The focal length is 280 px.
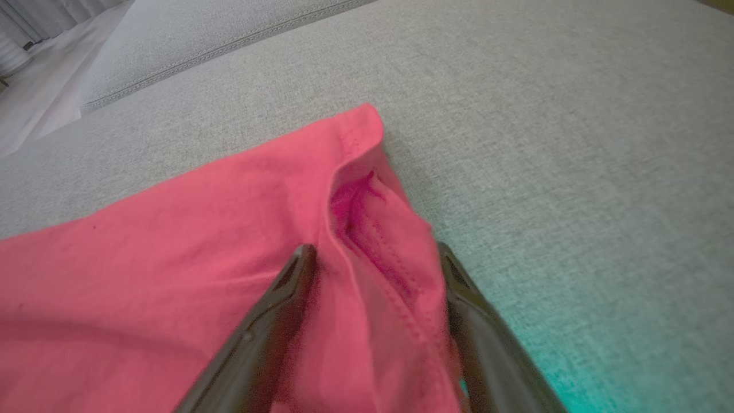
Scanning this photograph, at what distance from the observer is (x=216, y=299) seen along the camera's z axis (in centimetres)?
9.4

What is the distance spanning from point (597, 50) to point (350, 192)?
0.523 ft

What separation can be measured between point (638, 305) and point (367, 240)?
0.085 m

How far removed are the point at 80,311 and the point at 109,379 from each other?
0.093ft

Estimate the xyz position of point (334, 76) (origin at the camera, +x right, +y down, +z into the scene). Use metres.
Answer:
(-0.020, -0.093, 0.171)

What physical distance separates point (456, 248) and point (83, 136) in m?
0.281

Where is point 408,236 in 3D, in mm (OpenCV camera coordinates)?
(14, 2, 96)

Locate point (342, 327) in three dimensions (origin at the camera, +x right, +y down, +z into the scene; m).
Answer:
(-0.007, 0.029, 0.084)

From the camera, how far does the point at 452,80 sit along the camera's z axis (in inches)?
5.87

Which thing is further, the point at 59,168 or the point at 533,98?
the point at 59,168

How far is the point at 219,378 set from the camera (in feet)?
0.205

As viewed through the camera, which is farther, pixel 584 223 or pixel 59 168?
pixel 59 168

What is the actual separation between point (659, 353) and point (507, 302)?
42mm

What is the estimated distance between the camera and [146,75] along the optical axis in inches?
14.61

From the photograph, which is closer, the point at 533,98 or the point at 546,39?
the point at 533,98

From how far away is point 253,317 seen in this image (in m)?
0.076

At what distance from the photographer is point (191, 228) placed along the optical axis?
0.367ft

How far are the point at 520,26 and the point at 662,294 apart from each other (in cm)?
17.1

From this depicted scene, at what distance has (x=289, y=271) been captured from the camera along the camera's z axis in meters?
0.092

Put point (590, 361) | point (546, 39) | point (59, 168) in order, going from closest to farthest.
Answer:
1. point (590, 361)
2. point (546, 39)
3. point (59, 168)

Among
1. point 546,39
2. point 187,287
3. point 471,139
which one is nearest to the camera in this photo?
point 187,287

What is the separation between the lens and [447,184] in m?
0.114

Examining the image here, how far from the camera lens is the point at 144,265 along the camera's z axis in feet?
0.352
